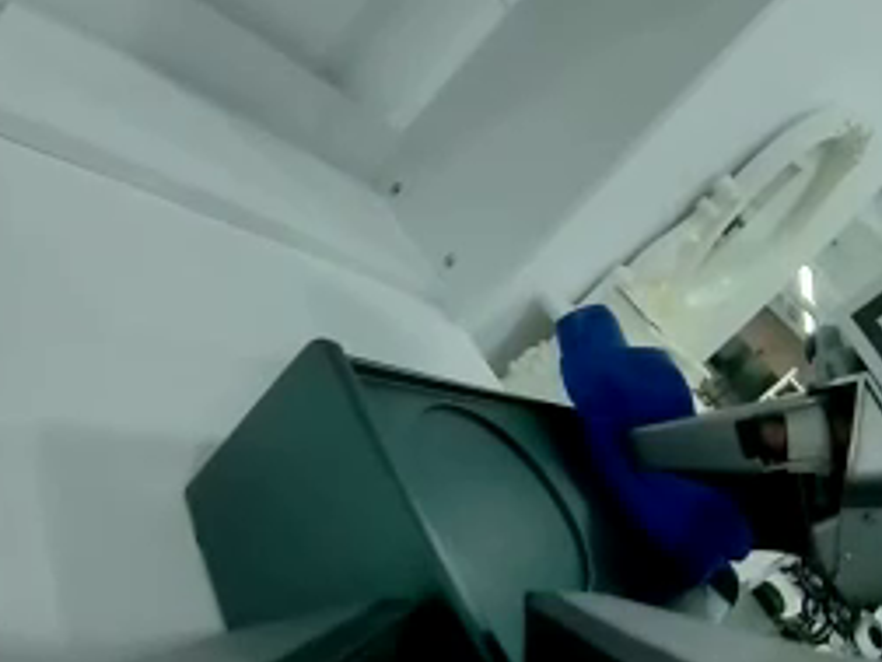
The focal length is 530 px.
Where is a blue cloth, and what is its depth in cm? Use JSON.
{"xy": [628, 387], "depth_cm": 28.0}
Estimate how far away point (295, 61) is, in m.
0.47
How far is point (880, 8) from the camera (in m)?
0.81
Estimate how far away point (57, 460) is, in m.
0.14
